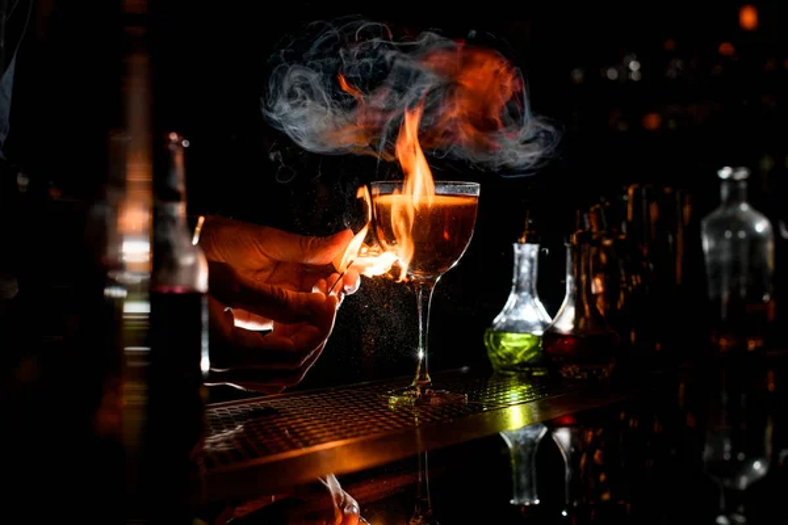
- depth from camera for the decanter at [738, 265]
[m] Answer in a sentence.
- The camera is 1.661 m from the decanter at [738, 265].
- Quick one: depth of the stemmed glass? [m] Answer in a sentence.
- That's 0.854 m.
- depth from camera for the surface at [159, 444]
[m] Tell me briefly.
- About 0.645 m.
